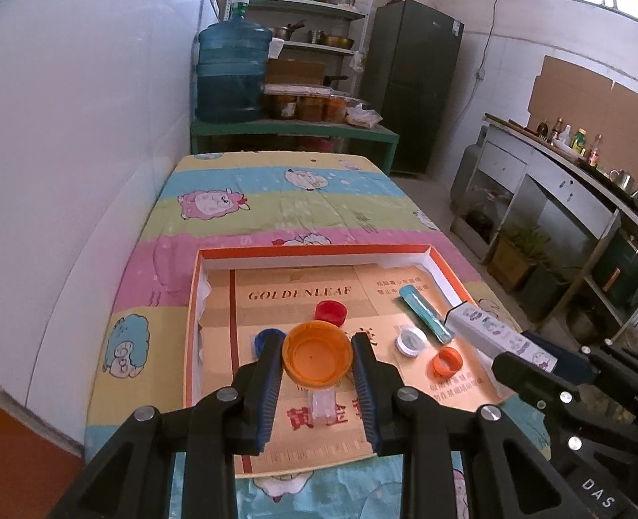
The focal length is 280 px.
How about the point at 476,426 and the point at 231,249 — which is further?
the point at 231,249

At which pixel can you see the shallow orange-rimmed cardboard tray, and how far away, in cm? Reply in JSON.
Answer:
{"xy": [313, 252], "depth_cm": 32.4}

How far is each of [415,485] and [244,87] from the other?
1072 mm

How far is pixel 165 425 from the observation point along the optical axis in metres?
0.064

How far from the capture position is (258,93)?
34.50 inches

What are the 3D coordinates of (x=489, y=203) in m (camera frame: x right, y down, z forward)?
(0.980, -0.329, 1.368)

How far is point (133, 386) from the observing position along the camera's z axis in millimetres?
182

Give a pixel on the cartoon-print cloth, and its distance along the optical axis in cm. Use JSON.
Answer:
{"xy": [276, 205], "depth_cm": 44.6}

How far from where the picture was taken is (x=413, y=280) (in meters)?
0.343

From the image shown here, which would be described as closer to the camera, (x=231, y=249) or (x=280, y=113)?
(x=231, y=249)

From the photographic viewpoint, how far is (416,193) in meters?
1.979

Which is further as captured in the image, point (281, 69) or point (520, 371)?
point (281, 69)

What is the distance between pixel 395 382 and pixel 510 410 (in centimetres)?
24.4

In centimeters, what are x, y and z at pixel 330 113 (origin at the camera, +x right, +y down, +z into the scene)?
(4.4, -58.0, 100.5)

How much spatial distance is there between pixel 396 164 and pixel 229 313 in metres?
2.178

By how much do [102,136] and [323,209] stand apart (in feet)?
1.141

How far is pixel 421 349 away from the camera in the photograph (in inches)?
9.72

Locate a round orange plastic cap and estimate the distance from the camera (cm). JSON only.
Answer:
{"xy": [316, 356], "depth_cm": 11.7}

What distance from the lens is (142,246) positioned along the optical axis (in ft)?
1.067

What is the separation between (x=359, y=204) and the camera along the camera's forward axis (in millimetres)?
491
